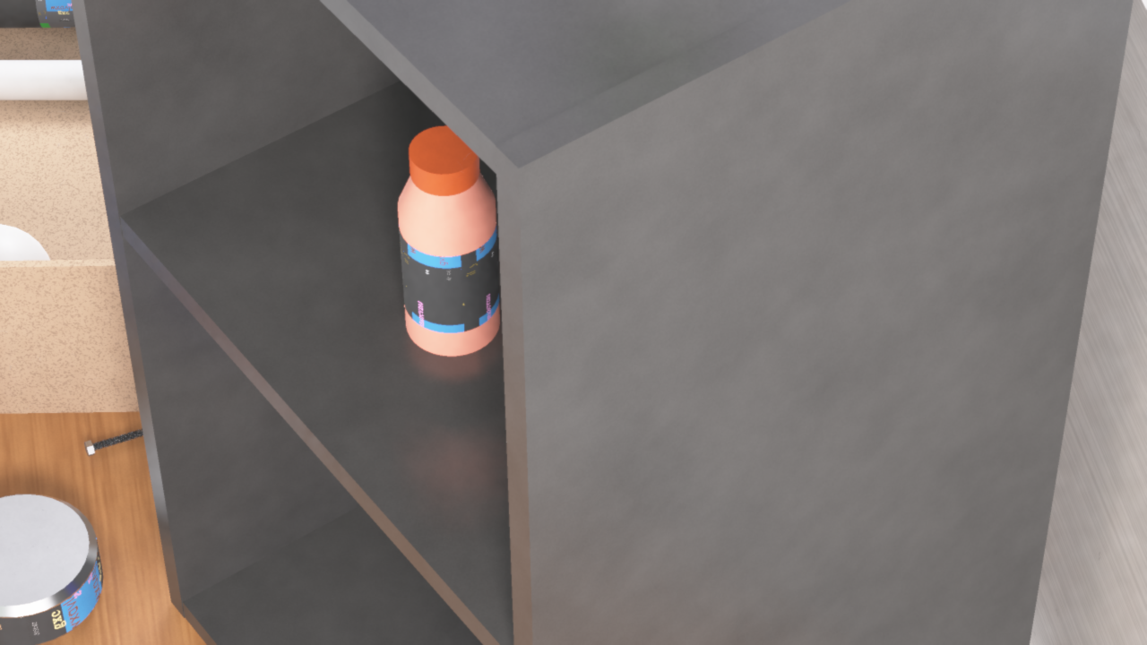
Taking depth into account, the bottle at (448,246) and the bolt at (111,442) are 0.5 metres apart.
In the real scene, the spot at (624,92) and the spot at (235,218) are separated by 0.4 metres, point to point.
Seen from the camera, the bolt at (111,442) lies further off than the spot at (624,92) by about 0.7 metres.
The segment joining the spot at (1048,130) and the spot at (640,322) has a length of 0.2 metres.
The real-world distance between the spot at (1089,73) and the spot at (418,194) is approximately 0.3 metres.
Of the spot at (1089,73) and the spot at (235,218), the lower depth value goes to the spot at (1089,73).
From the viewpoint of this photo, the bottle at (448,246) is 1.4 metres away.
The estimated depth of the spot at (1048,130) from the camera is 1.3 metres.
